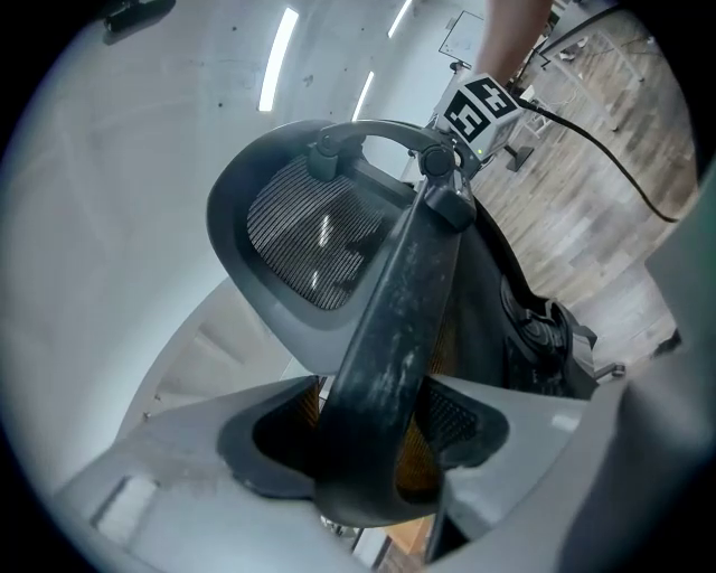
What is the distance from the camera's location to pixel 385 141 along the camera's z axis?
3531 millimetres

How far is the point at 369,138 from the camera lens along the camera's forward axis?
357.1 cm

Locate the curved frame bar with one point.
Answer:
[402,313]
